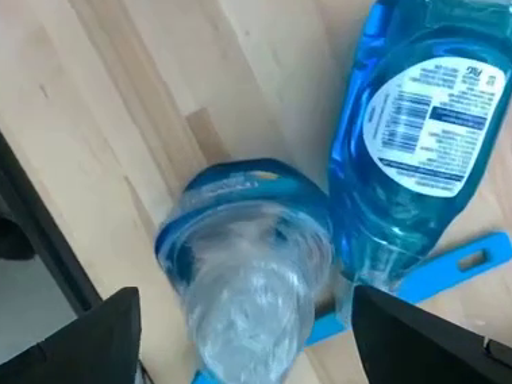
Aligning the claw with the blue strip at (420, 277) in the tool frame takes 10.7 centimeters right and 5.5 centimeters down.
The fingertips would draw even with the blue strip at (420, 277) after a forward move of 13.0 centimeters.
